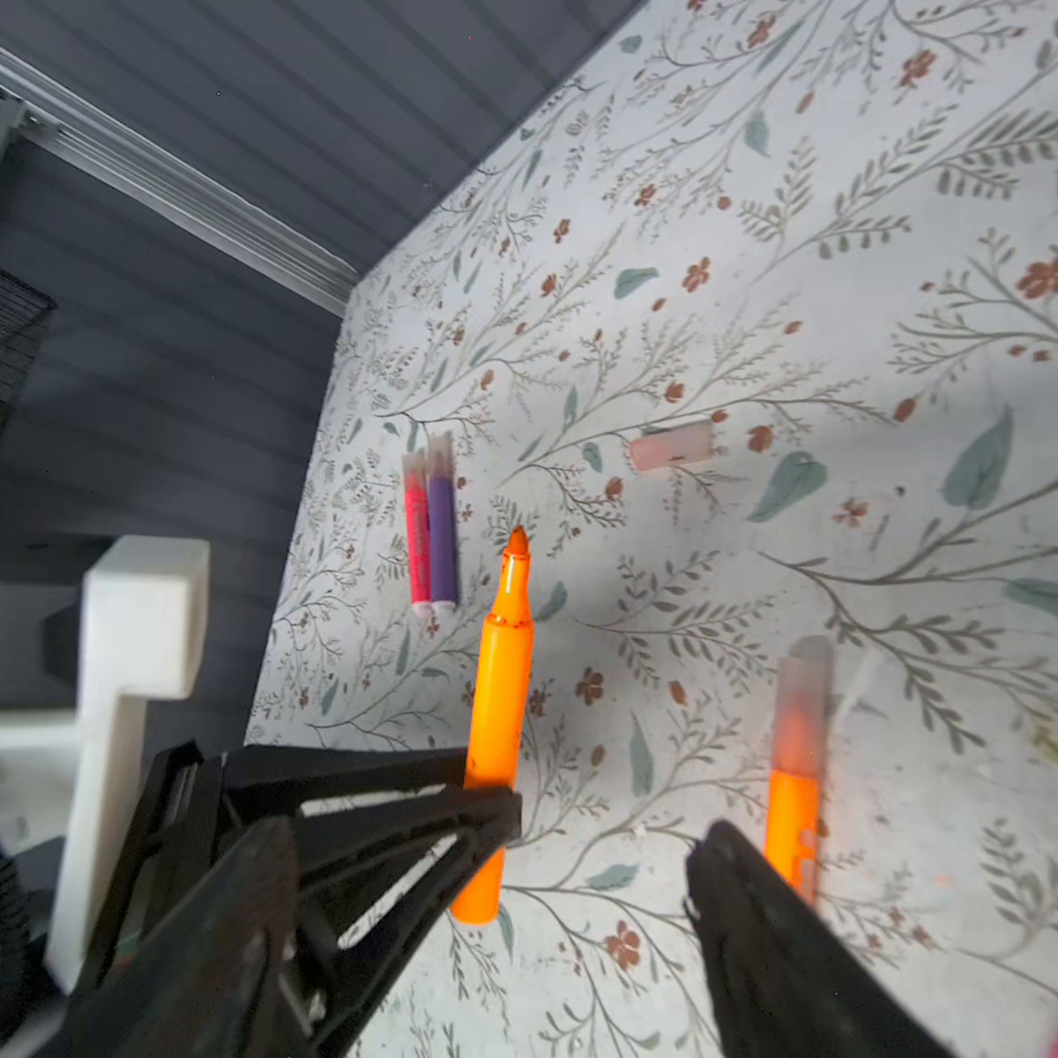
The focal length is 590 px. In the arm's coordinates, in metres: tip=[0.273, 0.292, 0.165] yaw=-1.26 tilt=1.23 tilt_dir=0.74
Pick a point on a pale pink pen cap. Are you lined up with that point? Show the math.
Pale pink pen cap: pixel (804, 666)
Going straight down, the gripper lands at: (875, 877)
Error right in the image ≈ -0.003 m
Error up in the image ≈ 0.061 m
Image right, in the arm's axes = (cos(yaw), sin(yaw)) = (cos(-1.26), sin(-1.26)) = (0.306, -0.952)
Image up, in the arm's axes = (-sin(yaw), cos(yaw)) = (0.952, 0.306)
Move = error right × image right + error up × image up = -0.003 × (0.306, -0.952) + 0.061 × (0.952, 0.306) = (0.057, 0.022) m
Goal = tip + move = (0.273, 0.292) + (0.057, 0.022) = (0.330, 0.314) m
Distance to move = √(0.057² + 0.022²) = 0.061 m
Lined up (within 0.02 m)? 0.061 ≥ 0.02, so no
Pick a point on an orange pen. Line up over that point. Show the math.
Orange pen: pixel (504, 644)
Going straight down, the gripper lands at: (875, 877)
Error right in the image ≈ -0.039 m
Error up in the image ≈ 0.054 m
Image right, in the arm's axes = (cos(yaw), sin(yaw)) = (cos(-1.26), sin(-1.26)) = (0.306, -0.952)
Image up, in the arm's axes = (-sin(yaw), cos(yaw)) = (0.952, 0.306)
Move = error right × image right + error up × image up = -0.039 × (0.306, -0.952) + 0.054 × (0.952, 0.306) = (0.039, 0.054) m
Goal = tip + move = (0.273, 0.292) + (0.039, 0.054) = (0.312, 0.346) m
Distance to move = √(0.039² + 0.054²) = 0.067 m
Lined up already (within 0.02 m)? 0.067 ≥ 0.02, so no
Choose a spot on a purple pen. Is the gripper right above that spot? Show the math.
Purple pen: pixel (440, 450)
Going straight down, the gripper lands at: (875, 877)
Error right in the image ≈ -0.210 m
Error up in the image ≈ 0.269 m
Image right, in the arm's axes = (cos(yaw), sin(yaw)) = (cos(-1.26), sin(-1.26)) = (0.306, -0.952)
Image up, in the arm's axes = (-sin(yaw), cos(yaw)) = (0.952, 0.306)
Move = error right × image right + error up × image up = -0.210 × (0.306, -0.952) + 0.269 × (0.952, 0.306) = (0.192, 0.282) m
Goal = tip + move = (0.273, 0.292) + (0.192, 0.282) = (0.465, 0.574) m
Distance to move = √(0.192² + 0.282²) = 0.341 m
Lined up (within 0.02 m)? 0.341 ≥ 0.02, so no
